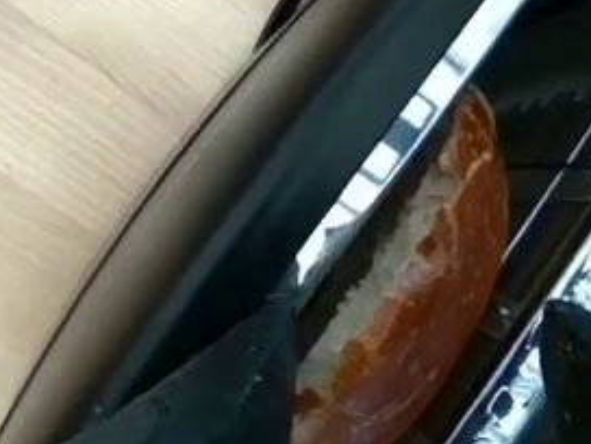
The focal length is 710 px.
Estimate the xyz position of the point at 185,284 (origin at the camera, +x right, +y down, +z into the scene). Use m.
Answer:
(-0.015, 0.009, 0.099)

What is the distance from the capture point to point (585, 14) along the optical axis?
0.15 metres

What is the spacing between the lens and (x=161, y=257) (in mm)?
101

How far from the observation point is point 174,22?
248 mm

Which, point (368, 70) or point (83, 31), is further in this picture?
point (83, 31)

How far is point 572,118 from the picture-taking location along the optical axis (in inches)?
6.22

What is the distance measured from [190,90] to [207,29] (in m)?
0.02

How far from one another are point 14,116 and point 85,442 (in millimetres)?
199

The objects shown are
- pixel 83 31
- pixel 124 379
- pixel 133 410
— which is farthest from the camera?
pixel 83 31

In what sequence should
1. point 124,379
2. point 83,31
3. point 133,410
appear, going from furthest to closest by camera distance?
1. point 83,31
2. point 124,379
3. point 133,410

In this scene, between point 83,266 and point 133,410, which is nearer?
point 133,410

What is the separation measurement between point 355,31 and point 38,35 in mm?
169

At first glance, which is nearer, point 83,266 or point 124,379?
point 124,379

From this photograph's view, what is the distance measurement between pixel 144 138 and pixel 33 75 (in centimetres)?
4.1

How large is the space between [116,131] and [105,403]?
0.17m

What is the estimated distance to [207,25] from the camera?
0.820 ft

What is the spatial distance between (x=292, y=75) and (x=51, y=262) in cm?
16.4

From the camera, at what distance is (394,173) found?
0.10m

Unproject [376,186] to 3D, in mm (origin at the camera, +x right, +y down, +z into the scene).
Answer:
(12, -5, 103)

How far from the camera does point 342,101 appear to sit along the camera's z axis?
4.02 inches

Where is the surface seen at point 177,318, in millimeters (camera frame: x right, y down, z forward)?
(-16, 13, 98)

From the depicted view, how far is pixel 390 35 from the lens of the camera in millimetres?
103

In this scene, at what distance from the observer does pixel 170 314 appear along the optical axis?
0.10 m
